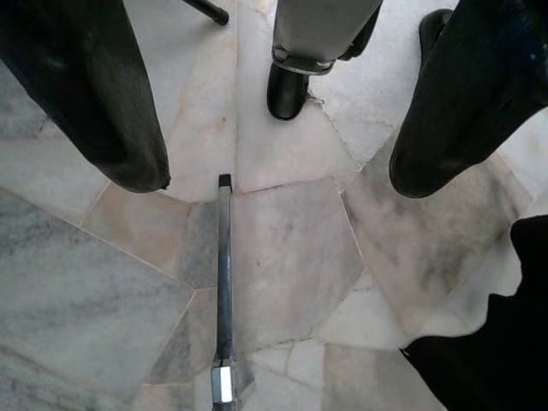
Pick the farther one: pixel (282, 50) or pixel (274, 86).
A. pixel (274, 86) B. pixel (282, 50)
A.
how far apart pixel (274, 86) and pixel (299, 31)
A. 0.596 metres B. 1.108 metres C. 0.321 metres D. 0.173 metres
C.
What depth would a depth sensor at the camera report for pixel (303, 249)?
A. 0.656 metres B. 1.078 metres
A.
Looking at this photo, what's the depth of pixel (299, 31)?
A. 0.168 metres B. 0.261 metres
B.
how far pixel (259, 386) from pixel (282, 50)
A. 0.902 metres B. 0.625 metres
B.
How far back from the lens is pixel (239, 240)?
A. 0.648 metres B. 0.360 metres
A.
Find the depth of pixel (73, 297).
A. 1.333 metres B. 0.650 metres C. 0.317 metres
B.
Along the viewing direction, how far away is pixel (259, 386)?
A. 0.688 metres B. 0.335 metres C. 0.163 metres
A.
